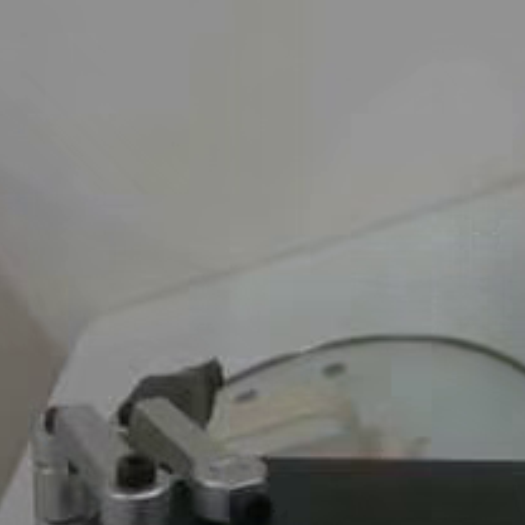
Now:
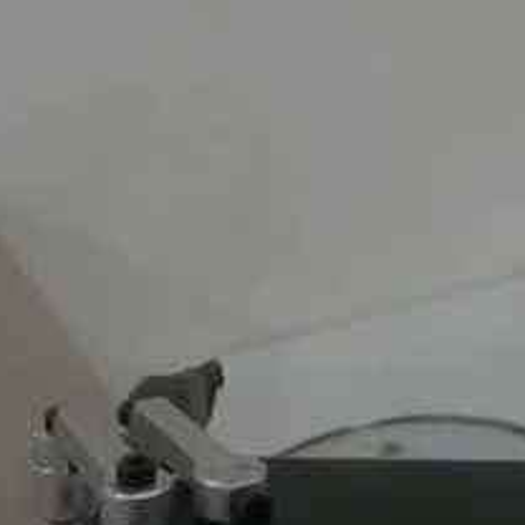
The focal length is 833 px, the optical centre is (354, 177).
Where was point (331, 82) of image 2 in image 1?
[265, 10]
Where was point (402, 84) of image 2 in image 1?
[337, 10]
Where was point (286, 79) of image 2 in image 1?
[219, 8]
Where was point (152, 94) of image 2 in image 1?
[81, 28]
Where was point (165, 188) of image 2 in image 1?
[99, 125]
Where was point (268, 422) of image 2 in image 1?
[214, 353]
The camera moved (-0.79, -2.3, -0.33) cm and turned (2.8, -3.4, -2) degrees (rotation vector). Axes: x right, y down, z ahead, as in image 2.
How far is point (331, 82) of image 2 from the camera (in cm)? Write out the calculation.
Same point in image 1: (265, 10)
Lens distortion: small
Without the rotation = (265, 10) rotated by (-2.8, 3.4, 2) degrees = (320, 50)
Shift in y = 50 - 82 = -32 px
Pixels from centre = 50 - 177 = -127 px
Depth = (focal length · move down - pixels from centre · move ahead) / shift = (833 · (-2.3) - (-127) · (-0.33)) / (-32) = (-1915.9 - 41.91) / (-32) = -1957.81 / (-32) = 61.2 cm
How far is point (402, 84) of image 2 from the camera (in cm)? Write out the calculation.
Same point in image 1: (337, 10)
Lens distortion: small
Without the rotation = (337, 10) rotated by (-2.8, 3.4, 2) degrees = (391, 52)
Shift in y = 52 - 84 = -32 px
Pixels from centre = 52 - 177 = -125 px
Depth = (focal length · move down - pixels from centre · move ahead) / shift = (833 · (-2.3) - (-125) · (-0.33)) / (-32) = (-1915.9 - 41.25) / (-32) = -1957.15 / (-32) = 61.2 cm
